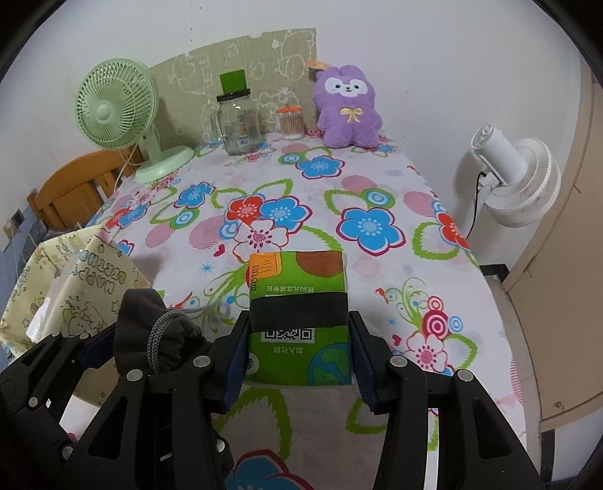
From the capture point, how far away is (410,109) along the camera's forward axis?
1.539 ft

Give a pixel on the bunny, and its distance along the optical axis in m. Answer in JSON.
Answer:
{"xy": [349, 109], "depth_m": 0.386}

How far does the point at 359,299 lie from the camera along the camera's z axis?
0.656 feet

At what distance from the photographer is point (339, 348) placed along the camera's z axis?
94 millimetres

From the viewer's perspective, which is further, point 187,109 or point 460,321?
point 187,109

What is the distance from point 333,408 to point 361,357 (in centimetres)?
8.9

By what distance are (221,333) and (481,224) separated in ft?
3.335

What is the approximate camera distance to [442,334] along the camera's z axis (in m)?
0.166

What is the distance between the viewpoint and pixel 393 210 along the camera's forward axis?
281 millimetres

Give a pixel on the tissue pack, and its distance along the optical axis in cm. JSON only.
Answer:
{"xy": [302, 302], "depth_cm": 10.7}

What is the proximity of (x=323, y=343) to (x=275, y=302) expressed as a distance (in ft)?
0.097

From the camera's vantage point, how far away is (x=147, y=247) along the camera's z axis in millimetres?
279

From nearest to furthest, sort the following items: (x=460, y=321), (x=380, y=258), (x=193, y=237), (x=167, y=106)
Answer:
(x=460, y=321) → (x=380, y=258) → (x=193, y=237) → (x=167, y=106)

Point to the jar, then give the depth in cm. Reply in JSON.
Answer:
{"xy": [241, 126], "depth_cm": 40.6}

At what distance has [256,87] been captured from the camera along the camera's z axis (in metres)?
0.454

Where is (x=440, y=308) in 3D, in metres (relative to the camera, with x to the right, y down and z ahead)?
(0.130, 0.047, 0.183)

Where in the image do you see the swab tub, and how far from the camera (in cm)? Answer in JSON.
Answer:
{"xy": [291, 123], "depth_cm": 45.7}

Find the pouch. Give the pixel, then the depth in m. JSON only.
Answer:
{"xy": [151, 324], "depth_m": 0.105}

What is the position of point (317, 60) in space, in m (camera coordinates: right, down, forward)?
(0.042, -0.467, 0.398)

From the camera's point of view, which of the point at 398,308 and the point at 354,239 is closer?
the point at 398,308

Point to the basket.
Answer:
[87,279]

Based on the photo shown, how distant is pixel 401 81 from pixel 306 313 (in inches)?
24.24

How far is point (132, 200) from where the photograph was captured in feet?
1.291
